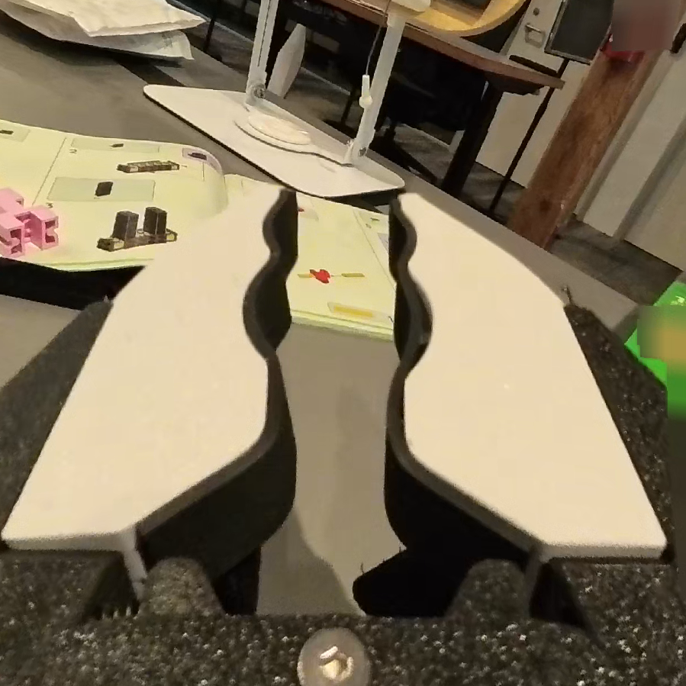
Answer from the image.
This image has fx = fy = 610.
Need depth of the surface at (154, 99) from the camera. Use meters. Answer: 0.517 m.
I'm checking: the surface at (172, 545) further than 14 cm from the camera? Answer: No.
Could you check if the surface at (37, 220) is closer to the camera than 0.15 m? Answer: No.
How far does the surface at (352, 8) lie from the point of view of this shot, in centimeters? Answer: 180.1 cm.
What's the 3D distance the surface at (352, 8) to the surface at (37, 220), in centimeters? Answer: 184.7 cm.
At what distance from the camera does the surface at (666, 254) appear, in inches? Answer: 137.5 in.
